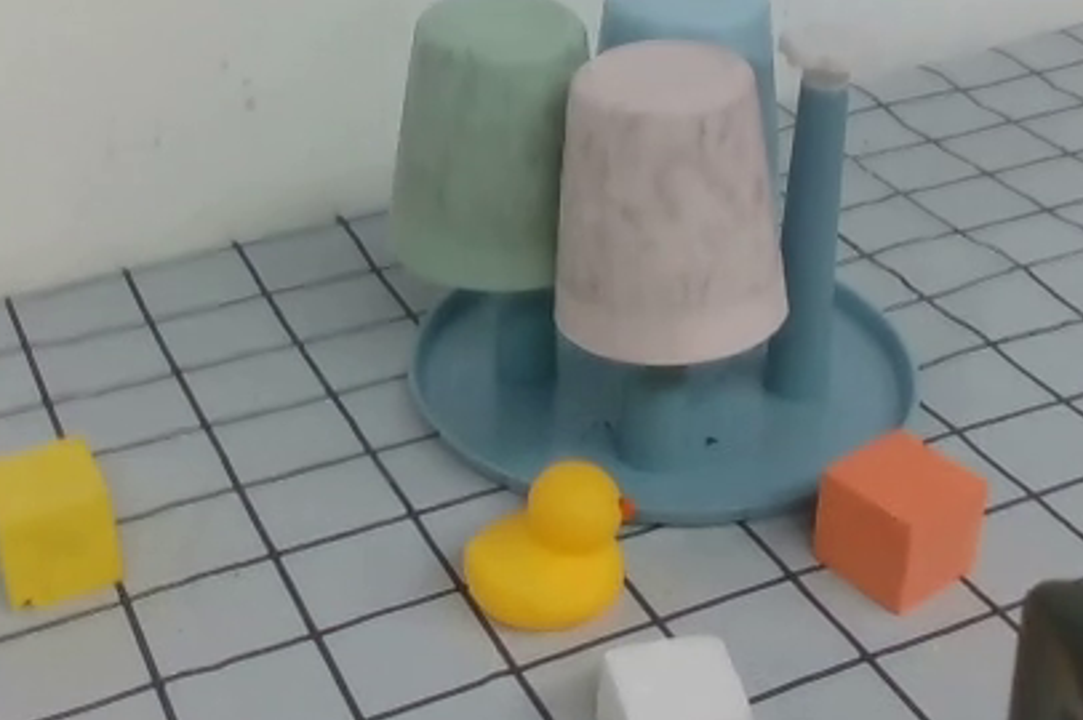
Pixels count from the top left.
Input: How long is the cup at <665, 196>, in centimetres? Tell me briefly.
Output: The longest visible dimension of the cup at <665, 196> is 10.3 centimetres.
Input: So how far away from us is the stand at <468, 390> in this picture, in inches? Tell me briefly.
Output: Measured from the camera, the stand at <468, 390> is 24.1 inches away.
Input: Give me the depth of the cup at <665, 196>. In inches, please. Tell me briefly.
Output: Relative to the camera, the cup at <665, 196> sits at a depth of 19.2 inches.
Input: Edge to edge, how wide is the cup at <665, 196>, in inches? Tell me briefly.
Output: The breadth of the cup at <665, 196> is about 2.6 inches.
